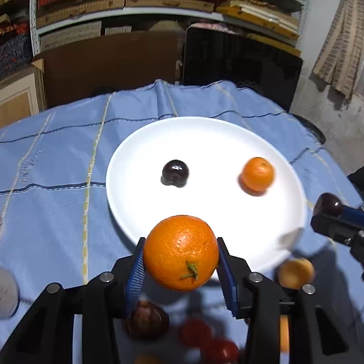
Q: How wide is the small dark fruit @ (175,171) where the fingers would close on it?
[1] 46 mm [2] 33 mm
A: 2
Q: Checking: how far is the small dark fruit @ (175,171) from the small orange @ (258,174)?
[1] 106 mm [2] 208 mm
A: 1
Q: What is the distance between the big orange @ (180,253) and the white plate @ (135,168), measured point to point?
[1] 173 mm [2] 91 mm [3] 48 mm
A: 1
